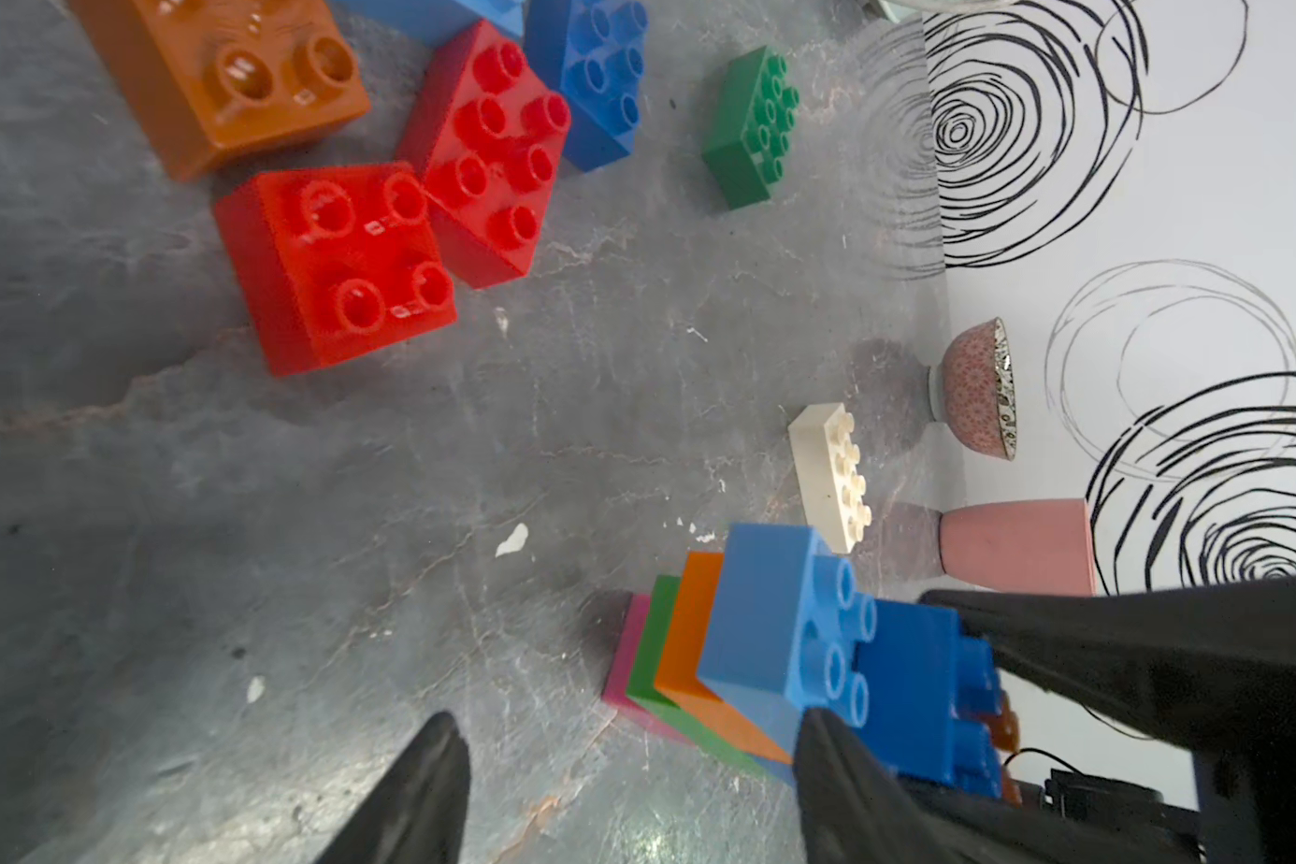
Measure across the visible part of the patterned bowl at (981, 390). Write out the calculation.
Actual span ≈ 9.9 cm
Edge pixels: (971, 329), (982, 453)
Span in pixels = √((982 - 971)² + (453 - 329)²) = 124 px
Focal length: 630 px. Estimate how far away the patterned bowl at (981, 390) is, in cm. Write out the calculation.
Distance from the camera = focal length · actual span / span in pixels = 630 · 9.9 / 124 = 50.3 cm
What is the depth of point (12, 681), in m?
0.09
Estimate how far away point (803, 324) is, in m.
0.34
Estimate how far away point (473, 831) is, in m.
0.14
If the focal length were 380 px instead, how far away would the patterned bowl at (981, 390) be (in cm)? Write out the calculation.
Distance from the camera = focal length · actual span / span in pixels = 380 · 9.9 / 124 = 30.3 cm
